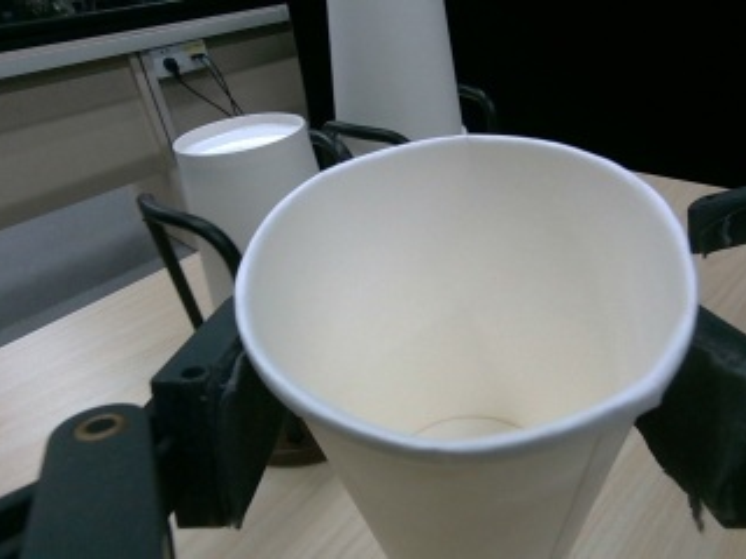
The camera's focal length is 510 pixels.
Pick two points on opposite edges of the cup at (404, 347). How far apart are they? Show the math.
Real span ≈ 5.2 cm
Opposite edges: (245, 347), (686, 347)
Span in pixels = 686 - 245 = 441 px
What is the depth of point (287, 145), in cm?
20.0
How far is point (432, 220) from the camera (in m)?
0.099
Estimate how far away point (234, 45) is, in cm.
161.4
